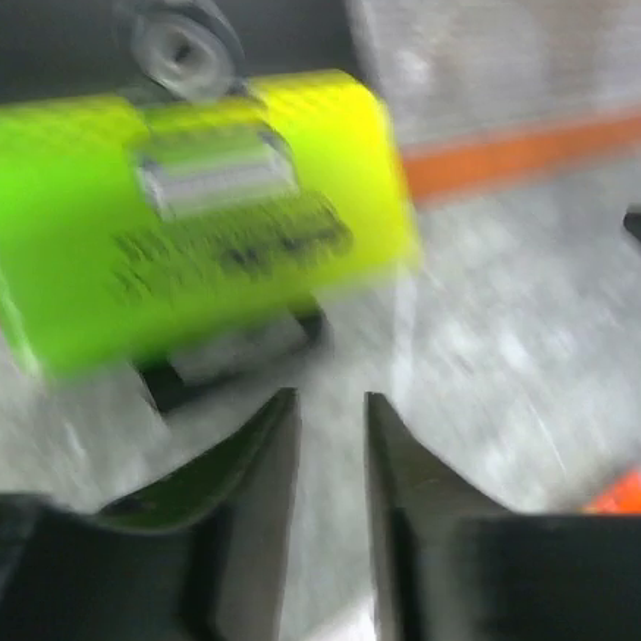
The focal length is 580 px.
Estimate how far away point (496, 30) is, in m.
0.278
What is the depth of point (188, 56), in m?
0.121
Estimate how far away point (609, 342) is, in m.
0.335
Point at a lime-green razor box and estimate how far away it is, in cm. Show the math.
Location: (129, 232)
Endpoints: (159, 108), (199, 341)
Size in the image = sqrt((199 - 159)**2 + (341 - 108)**2) = 236 px
Physical size ~ 4.9 cm
Distance from the camera = focal length * physical size / size in the image = 580 * 4.9 / 236 = 12.0 cm
